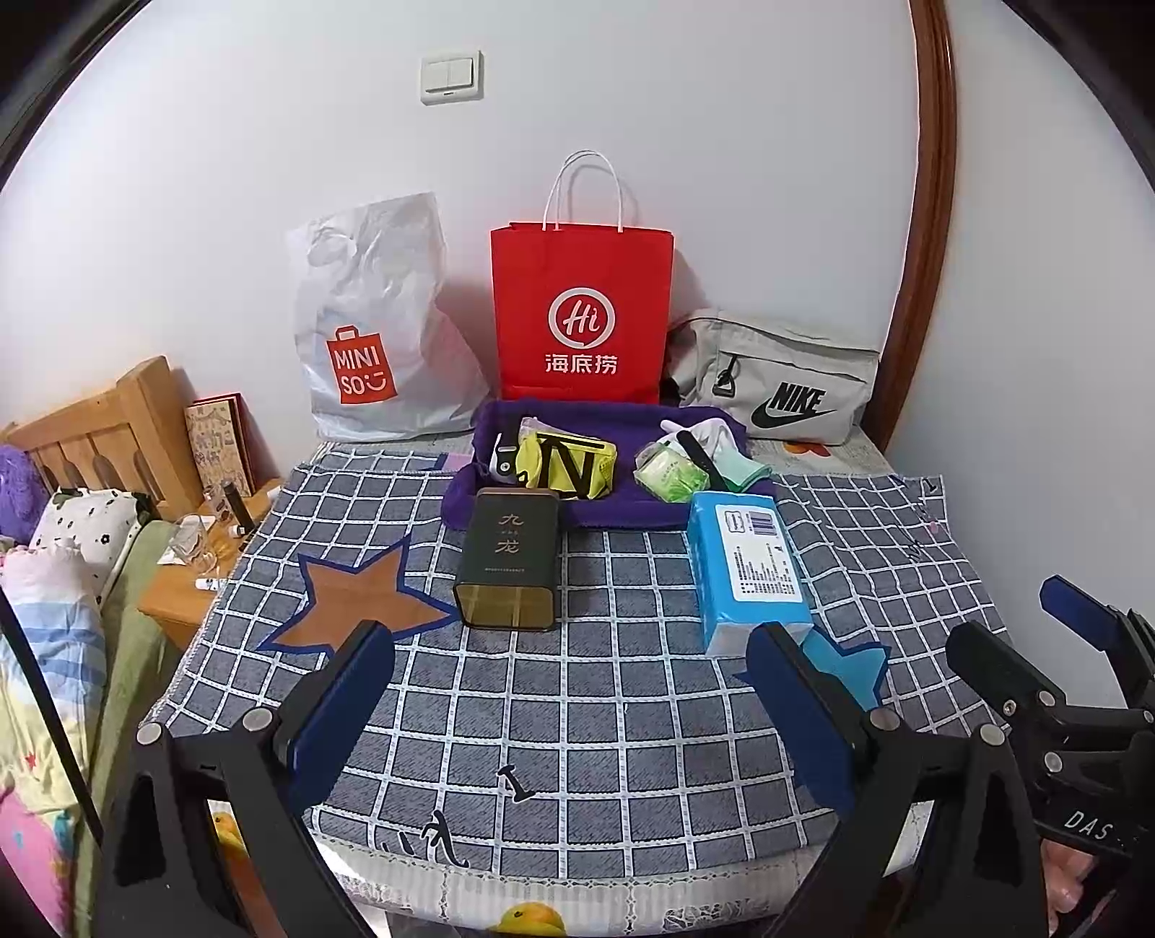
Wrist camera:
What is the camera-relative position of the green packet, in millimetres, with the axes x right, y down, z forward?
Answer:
(109, -27, 487)
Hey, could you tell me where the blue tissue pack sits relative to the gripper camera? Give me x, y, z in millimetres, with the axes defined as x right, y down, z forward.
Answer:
(151, 56, 355)
